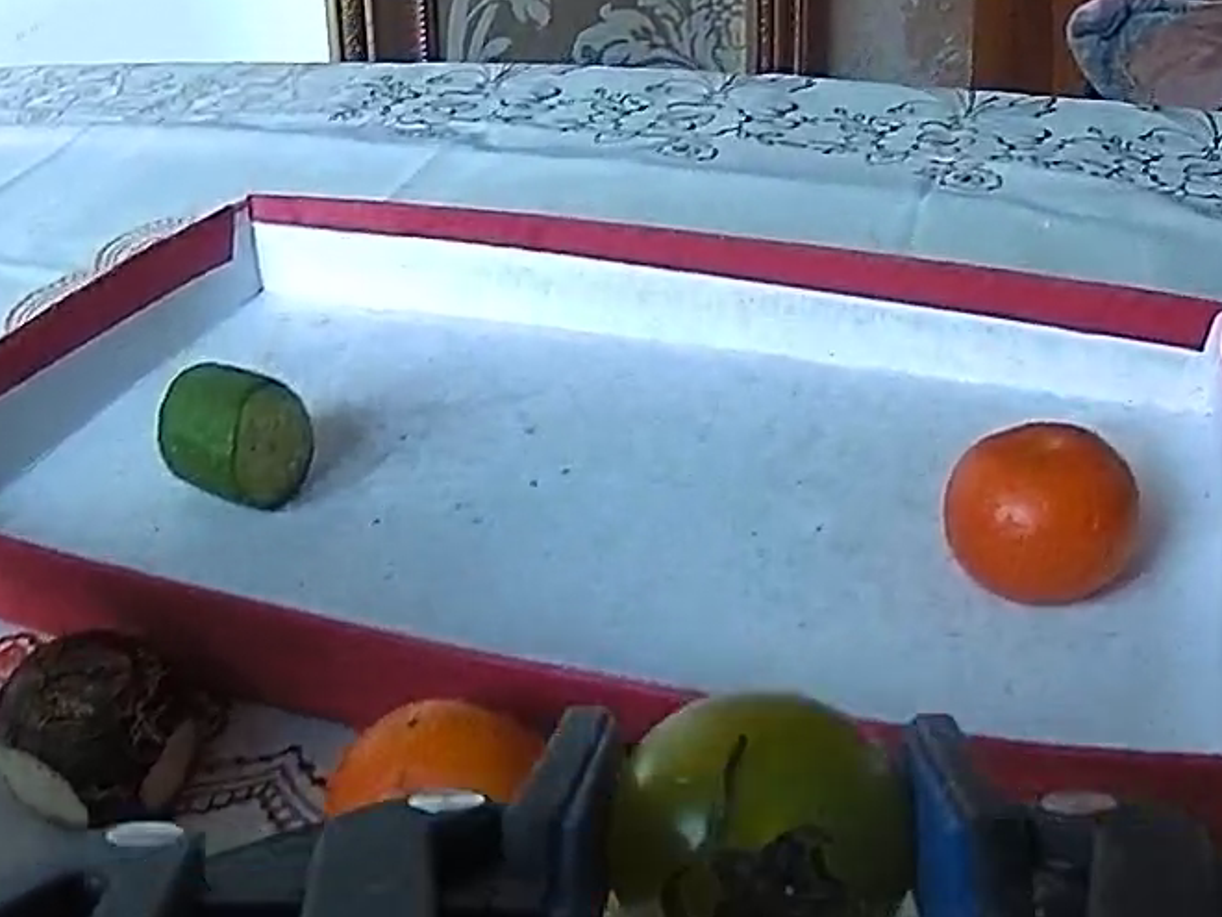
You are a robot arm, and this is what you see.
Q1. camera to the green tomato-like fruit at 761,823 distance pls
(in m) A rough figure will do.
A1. Roughly 0.12 metres

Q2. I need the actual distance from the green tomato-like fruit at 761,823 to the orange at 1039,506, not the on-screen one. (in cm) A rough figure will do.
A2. Roughly 18 centimetres

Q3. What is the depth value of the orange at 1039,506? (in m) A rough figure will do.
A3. Roughly 0.29 metres

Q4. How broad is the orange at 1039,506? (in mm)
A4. Roughly 42 millimetres

